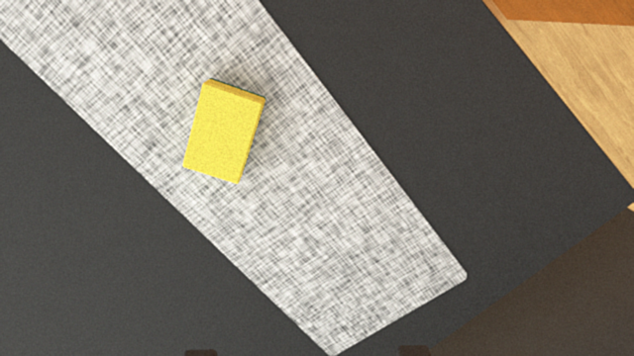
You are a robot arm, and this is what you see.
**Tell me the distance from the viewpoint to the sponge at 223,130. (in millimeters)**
about 386 millimeters

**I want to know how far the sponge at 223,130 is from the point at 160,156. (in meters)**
about 0.09 meters

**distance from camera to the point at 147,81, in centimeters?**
about 39 centimeters

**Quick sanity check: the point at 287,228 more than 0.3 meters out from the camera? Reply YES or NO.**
YES

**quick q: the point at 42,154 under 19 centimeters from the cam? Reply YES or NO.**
NO

